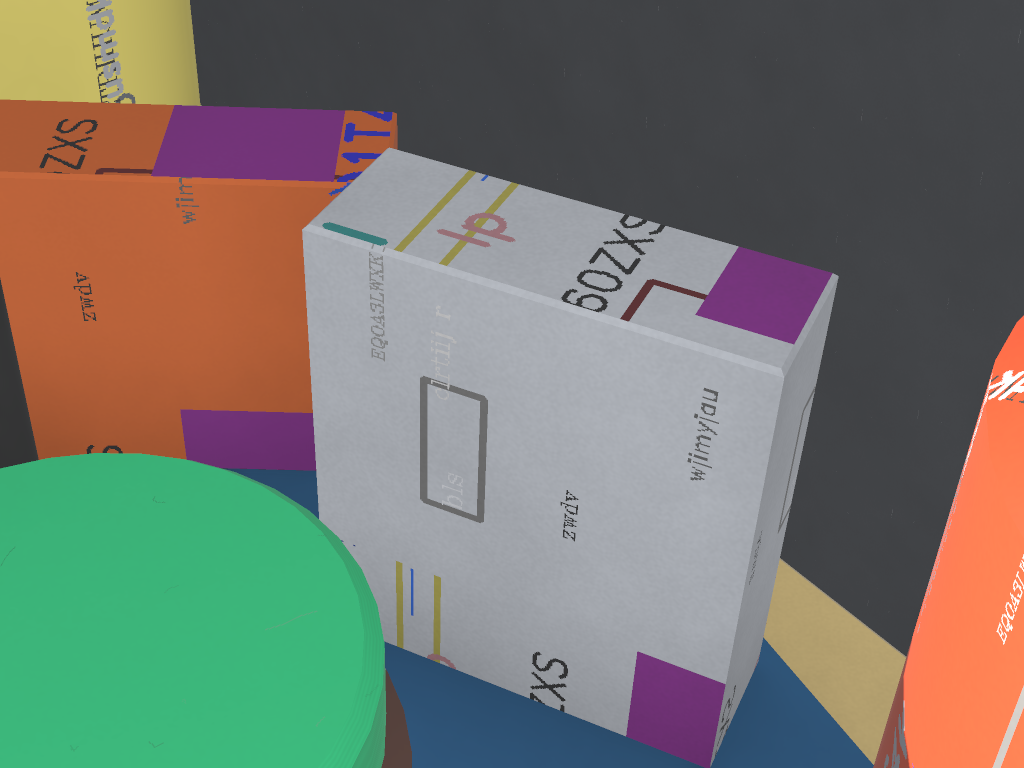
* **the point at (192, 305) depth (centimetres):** 29.4
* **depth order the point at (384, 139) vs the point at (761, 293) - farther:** point at (384, 139)
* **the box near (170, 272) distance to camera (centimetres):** 28.9
